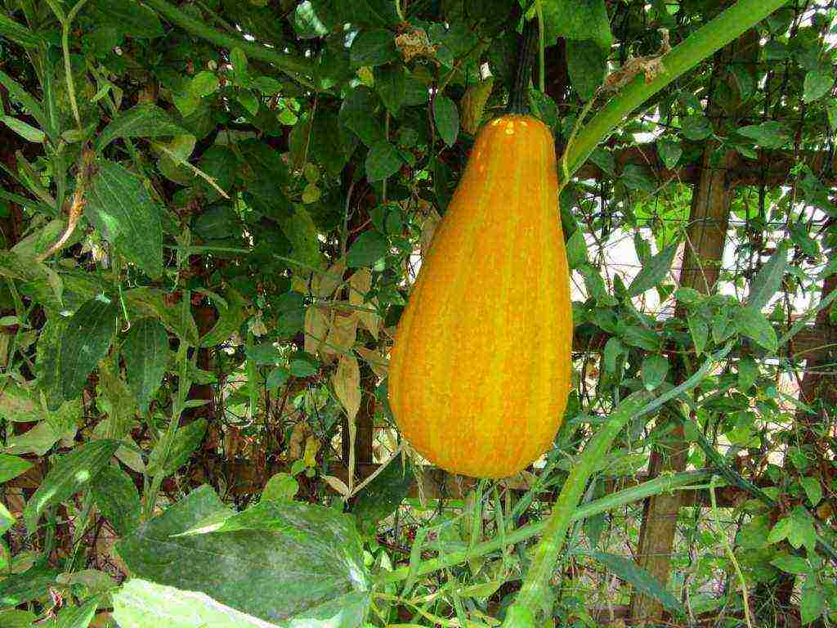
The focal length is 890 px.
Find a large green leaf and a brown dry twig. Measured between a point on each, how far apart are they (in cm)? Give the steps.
Large green leaf: pixel (127, 216), depth ≈ 56.6 cm
Brown dry twig: pixel (74, 203), depth ≈ 55.0 cm
Difference in the image plane ≈ 2.8 cm
Depth difference = 56.6 − 55.0 = 1.6 cm
Total distance = √(difference in the image plane² + depth difference²) = √(2.8² + 1.6²) = 3.2 cm
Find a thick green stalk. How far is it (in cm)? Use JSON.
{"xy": [539, 527], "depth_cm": 71.3}
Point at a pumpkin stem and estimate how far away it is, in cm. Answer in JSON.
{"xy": [523, 69], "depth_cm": 63.4}
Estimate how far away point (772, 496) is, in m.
0.82
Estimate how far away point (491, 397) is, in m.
0.63
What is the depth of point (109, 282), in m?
0.67
